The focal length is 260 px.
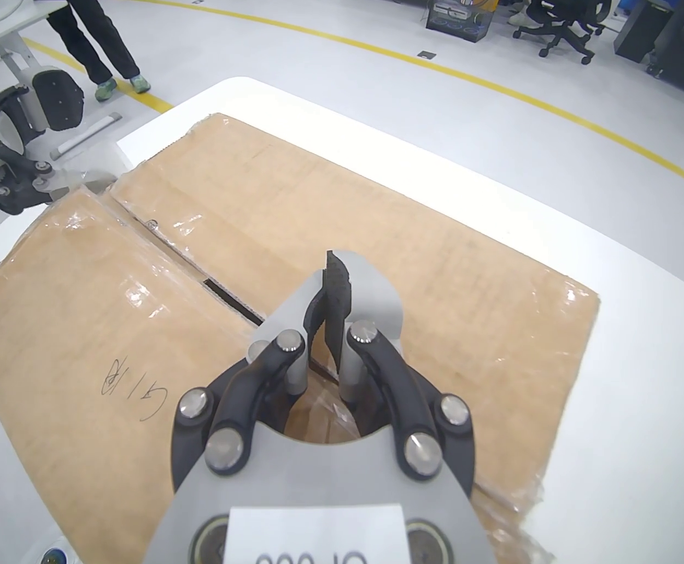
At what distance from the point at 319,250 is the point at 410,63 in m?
2.316

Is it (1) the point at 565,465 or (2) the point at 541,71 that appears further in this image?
(2) the point at 541,71

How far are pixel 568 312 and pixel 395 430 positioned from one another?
0.131 meters

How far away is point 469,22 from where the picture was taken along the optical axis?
195.1 centimetres

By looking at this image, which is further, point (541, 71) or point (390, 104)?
point (541, 71)

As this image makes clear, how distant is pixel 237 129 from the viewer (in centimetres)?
20.9

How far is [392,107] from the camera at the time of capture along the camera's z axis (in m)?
1.526

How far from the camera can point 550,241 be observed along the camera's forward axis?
0.359 metres

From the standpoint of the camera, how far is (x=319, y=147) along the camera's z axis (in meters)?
0.441

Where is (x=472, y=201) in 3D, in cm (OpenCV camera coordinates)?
(19.2, -12.0, 38.9)

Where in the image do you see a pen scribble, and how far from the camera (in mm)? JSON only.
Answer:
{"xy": [134, 388], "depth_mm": 117}

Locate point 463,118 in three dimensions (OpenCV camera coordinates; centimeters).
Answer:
(71.8, -96.7, 149.8)

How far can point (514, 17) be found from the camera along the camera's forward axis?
84.36 inches

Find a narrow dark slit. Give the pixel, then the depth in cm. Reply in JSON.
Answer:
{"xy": [231, 298], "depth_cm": 14.3}

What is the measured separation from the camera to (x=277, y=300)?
139 millimetres

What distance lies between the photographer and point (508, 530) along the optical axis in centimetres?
9.8

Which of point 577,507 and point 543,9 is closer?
point 577,507

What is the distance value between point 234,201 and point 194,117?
1.532 feet

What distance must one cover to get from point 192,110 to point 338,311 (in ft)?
2.008
